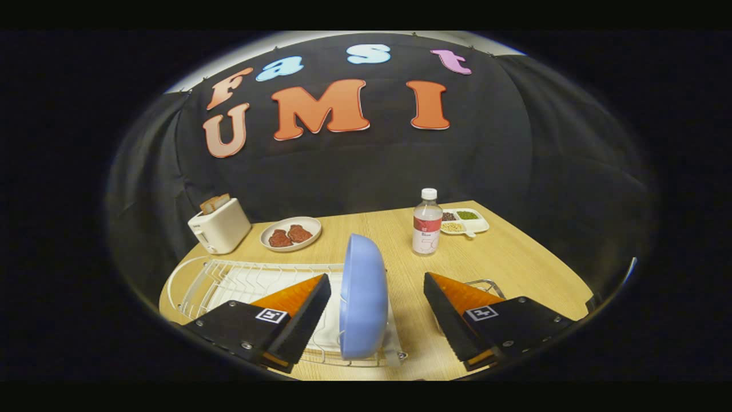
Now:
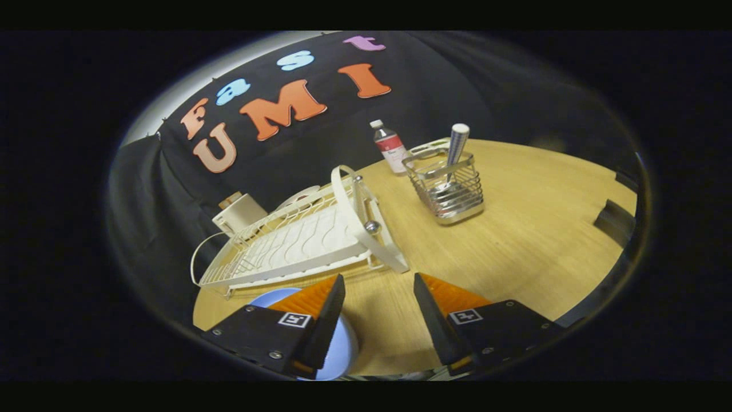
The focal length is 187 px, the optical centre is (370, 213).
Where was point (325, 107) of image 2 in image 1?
[367, 125]
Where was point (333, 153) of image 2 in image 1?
[349, 181]
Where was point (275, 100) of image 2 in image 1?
[317, 96]
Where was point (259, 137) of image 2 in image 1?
[277, 135]
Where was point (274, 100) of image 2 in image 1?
[316, 95]
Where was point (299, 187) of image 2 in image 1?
[297, 210]
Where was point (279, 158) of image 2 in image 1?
[288, 169]
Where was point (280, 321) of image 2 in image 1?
on the gripper
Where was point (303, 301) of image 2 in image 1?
on the gripper
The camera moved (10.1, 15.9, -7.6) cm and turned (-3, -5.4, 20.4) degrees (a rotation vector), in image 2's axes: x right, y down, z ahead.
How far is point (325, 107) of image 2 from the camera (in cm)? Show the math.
Match in image 1: (367, 125)
Lens distortion: too large to triangulate
Depth by eye ~ 61.7 cm
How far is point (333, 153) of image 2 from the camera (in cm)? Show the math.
Match in image 1: (349, 181)
Lens distortion: too large to triangulate
Depth by eye ~ 71.9 cm
